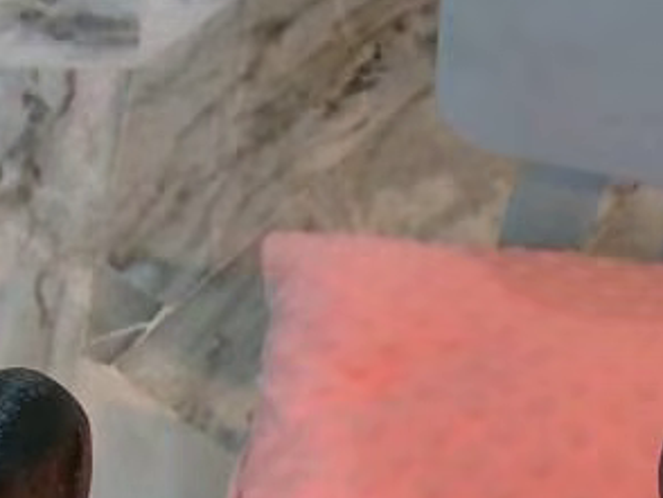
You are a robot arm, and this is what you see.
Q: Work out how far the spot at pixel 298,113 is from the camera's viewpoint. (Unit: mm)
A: 1208 mm
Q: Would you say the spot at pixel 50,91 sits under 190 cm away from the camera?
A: yes
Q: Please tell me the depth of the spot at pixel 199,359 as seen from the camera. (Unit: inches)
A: 37.7 in
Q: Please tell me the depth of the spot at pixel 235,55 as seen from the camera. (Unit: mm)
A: 1277 mm
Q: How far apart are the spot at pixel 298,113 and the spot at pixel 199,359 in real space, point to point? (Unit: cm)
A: 39.4 cm
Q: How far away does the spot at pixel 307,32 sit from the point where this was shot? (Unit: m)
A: 1.314 m
